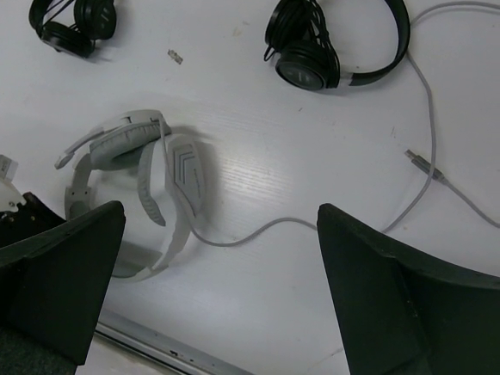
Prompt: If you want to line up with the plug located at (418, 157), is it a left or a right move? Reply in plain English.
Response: That's right.

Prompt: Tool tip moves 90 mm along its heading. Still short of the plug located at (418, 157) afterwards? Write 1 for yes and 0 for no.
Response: 1

